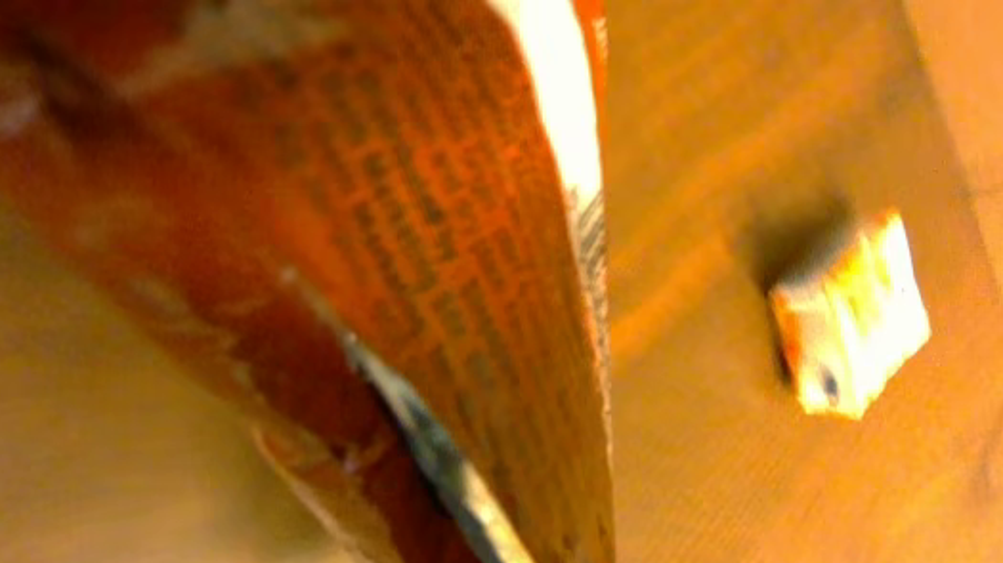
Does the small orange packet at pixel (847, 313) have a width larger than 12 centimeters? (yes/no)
no

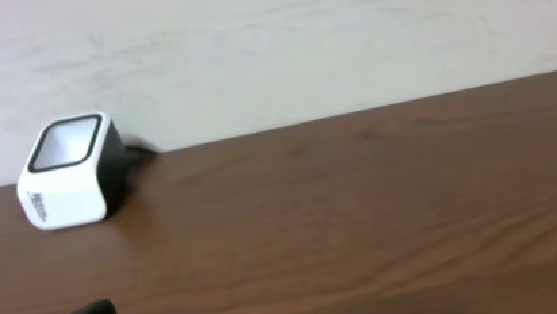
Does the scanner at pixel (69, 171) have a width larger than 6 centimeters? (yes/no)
yes

